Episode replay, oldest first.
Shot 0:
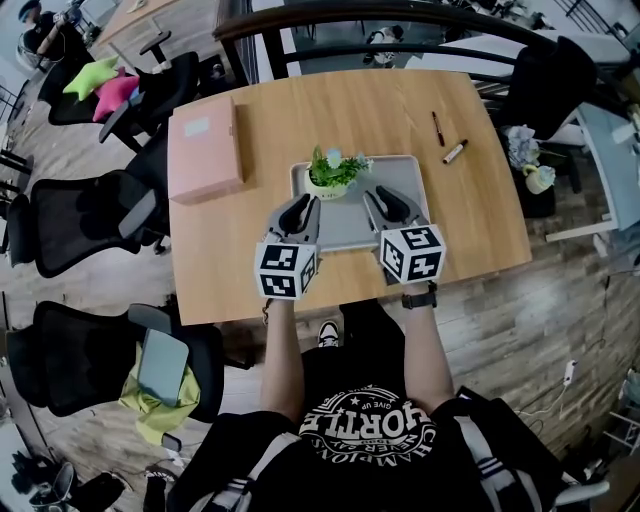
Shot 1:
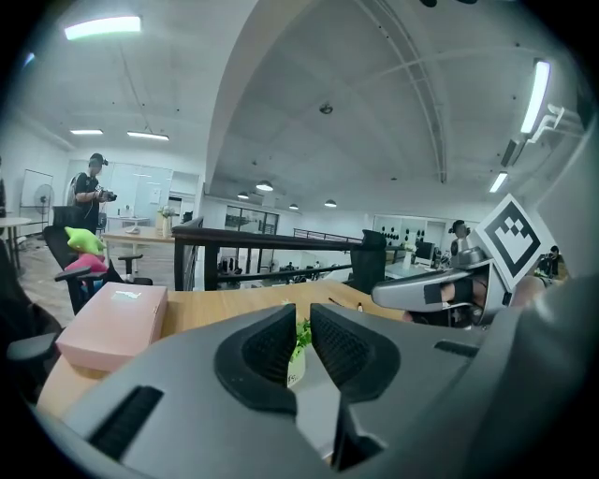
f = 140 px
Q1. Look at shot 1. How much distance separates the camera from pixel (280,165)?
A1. 518cm.

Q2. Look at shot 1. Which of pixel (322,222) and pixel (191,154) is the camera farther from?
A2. Pixel (322,222).

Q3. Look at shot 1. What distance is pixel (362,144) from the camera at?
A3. 328cm.

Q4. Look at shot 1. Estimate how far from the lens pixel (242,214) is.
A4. 669cm.

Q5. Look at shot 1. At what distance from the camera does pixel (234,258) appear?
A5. 745cm.

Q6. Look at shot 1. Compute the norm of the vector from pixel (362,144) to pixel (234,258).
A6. 781cm.

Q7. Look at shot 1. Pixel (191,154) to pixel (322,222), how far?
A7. 614cm.

